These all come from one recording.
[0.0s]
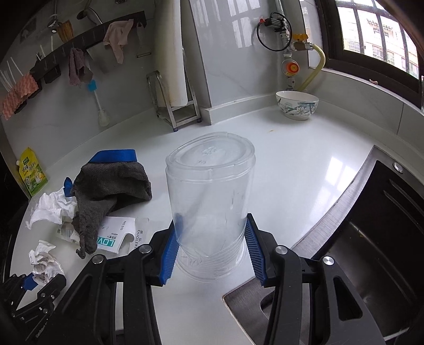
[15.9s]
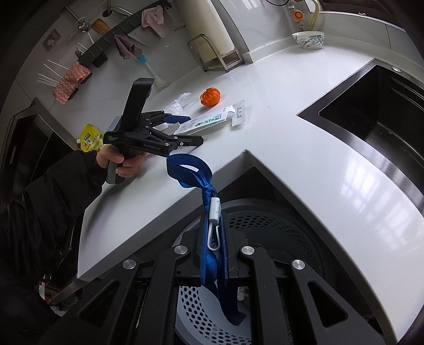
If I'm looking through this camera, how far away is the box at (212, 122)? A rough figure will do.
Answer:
25 centimetres
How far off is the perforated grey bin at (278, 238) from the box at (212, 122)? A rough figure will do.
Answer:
25 centimetres
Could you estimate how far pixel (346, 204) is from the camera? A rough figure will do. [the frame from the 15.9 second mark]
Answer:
11 centimetres
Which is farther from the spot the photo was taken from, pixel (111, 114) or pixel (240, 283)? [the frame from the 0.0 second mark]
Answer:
pixel (111, 114)
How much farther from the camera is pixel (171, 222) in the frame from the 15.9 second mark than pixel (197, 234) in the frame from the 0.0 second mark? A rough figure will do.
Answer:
15 centimetres
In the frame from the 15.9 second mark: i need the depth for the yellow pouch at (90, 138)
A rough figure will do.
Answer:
58 centimetres
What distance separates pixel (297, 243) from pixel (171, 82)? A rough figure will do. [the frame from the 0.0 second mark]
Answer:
36 centimetres
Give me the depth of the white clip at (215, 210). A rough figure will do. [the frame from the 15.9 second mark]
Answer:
11 centimetres
